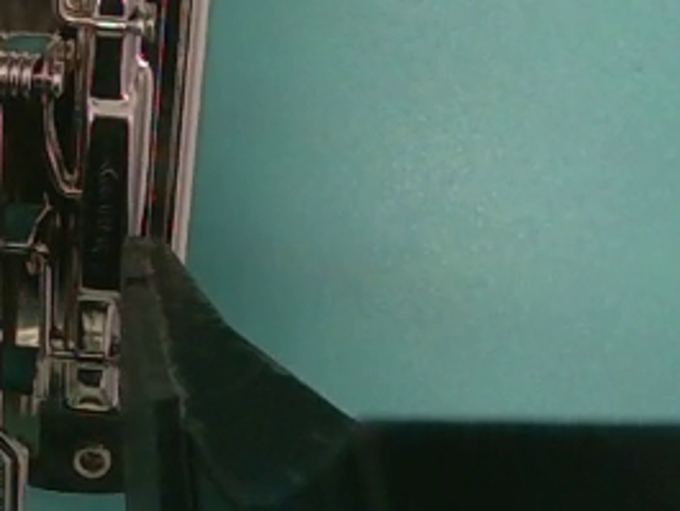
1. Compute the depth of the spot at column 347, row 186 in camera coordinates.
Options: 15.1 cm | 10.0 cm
15.1 cm
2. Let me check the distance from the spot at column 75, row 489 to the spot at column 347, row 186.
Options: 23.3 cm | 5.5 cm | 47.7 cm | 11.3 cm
5.5 cm
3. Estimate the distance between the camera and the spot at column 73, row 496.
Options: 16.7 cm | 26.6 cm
16.7 cm
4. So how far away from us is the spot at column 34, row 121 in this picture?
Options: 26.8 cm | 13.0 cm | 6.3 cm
13.0 cm
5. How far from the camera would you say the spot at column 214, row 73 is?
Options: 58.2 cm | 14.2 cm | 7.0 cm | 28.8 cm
14.2 cm
